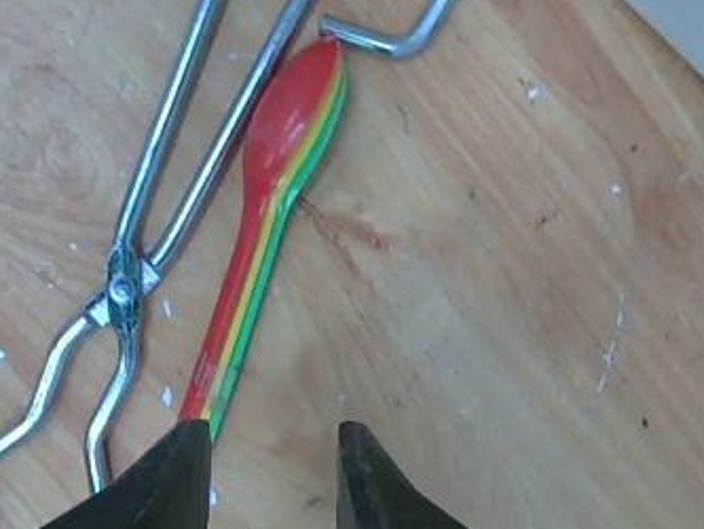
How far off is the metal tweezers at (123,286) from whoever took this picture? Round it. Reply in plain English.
The estimated depth of the metal tweezers at (123,286) from the camera is 18cm.
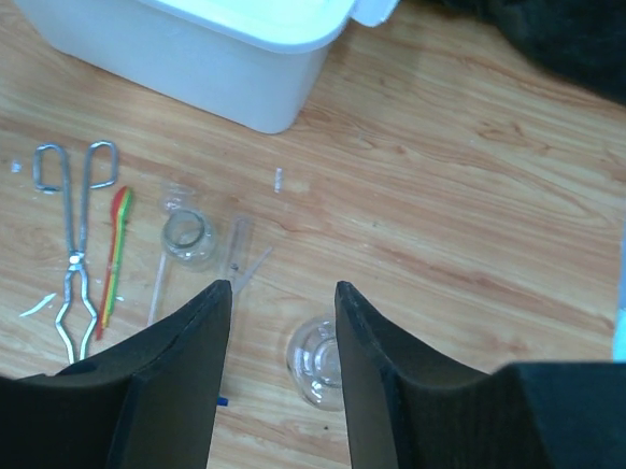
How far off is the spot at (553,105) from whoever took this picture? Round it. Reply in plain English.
The estimated depth of the spot at (553,105) from the camera is 49cm.
